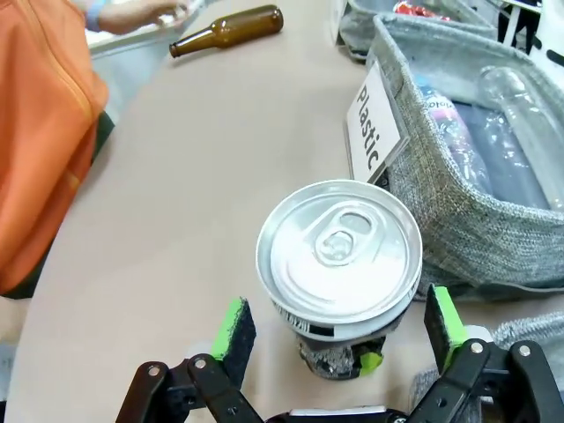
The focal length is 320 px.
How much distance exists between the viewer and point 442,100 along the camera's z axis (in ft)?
0.874

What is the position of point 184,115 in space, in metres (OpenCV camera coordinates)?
(-0.118, -0.123, 0.364)

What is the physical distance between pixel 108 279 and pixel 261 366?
0.479 feet

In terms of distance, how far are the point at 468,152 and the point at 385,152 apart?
0.077 m

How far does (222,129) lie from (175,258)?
0.530ft

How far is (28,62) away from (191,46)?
283mm

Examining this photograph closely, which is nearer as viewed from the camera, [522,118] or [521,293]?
[521,293]

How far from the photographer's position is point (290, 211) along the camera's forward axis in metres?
0.109

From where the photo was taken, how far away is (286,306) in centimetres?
9.2

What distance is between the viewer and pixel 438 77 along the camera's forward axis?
0.336 metres

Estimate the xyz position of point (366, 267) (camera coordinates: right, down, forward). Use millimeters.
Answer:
(26, 16, 96)

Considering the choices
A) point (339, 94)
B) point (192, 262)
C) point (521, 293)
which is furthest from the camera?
point (339, 94)

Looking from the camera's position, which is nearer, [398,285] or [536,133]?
[398,285]

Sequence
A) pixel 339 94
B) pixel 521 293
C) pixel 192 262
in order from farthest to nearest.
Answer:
pixel 339 94 → pixel 192 262 → pixel 521 293

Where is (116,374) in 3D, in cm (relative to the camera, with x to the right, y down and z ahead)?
(-12.0, 11.6, 19.1)

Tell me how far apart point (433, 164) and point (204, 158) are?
0.737 ft

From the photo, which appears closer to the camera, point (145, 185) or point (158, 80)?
point (145, 185)

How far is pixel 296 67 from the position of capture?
16.29 inches

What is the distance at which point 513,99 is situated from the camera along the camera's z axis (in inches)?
10.77

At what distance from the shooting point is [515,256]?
5.67 inches

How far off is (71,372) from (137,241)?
0.128 meters

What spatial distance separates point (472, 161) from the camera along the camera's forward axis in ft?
0.743

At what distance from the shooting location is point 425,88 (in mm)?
285
